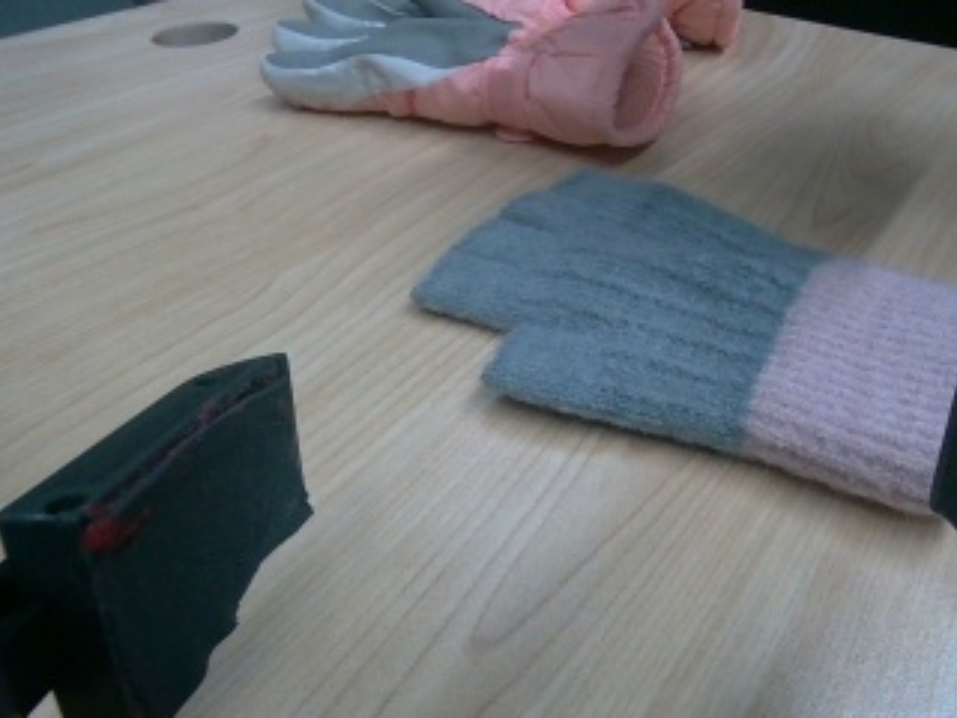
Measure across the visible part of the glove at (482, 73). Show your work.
Real size ≈ 18.9 cm
Edges: (264, 73), (677, 73)
Size in the image = 677 − 264 = 413 px
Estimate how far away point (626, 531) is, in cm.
14.1
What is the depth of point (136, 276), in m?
0.209
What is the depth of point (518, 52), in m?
0.258
